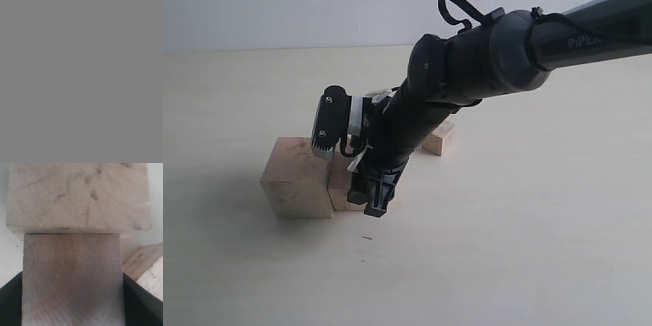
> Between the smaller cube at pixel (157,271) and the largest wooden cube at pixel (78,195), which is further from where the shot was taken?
the smaller cube
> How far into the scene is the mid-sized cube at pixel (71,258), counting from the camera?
approximately 10 cm
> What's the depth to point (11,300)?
approximately 8 cm
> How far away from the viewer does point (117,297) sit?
approximately 10 cm
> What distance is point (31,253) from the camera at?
approximately 9 cm
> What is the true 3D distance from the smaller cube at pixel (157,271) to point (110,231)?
approximately 6 cm
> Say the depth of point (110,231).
approximately 9 cm
